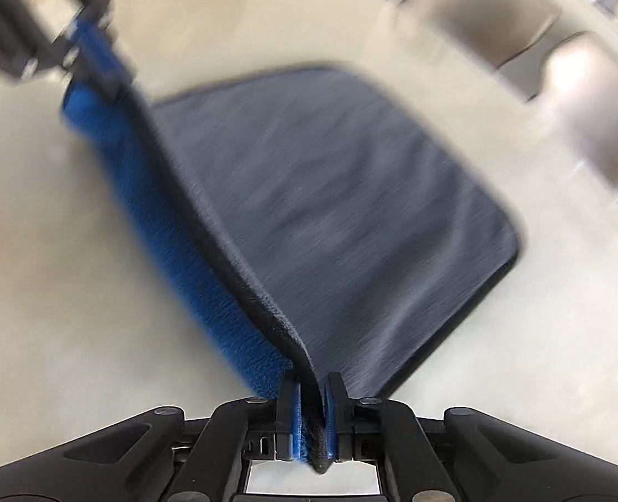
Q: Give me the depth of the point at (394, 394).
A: approx. 0.232 meters
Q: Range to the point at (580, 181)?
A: approx. 0.480 meters
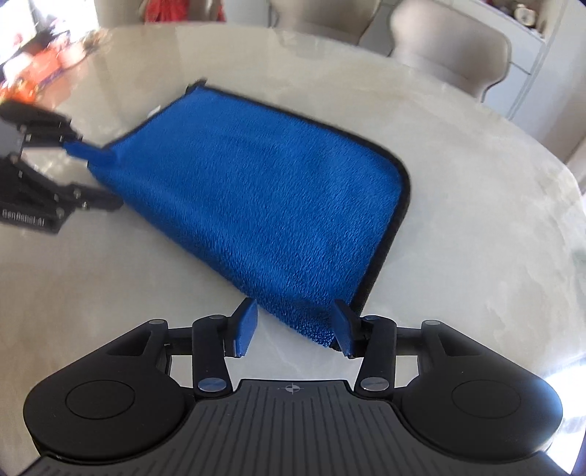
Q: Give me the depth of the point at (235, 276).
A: approx. 0.184 meters
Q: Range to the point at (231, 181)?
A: approx. 0.221 meters
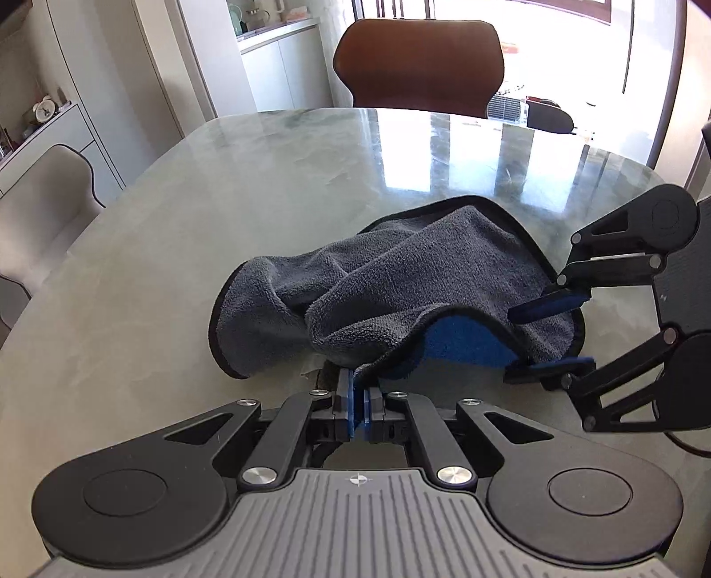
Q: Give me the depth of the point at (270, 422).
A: approx. 0.091 meters
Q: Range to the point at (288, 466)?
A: approx. 0.063 meters
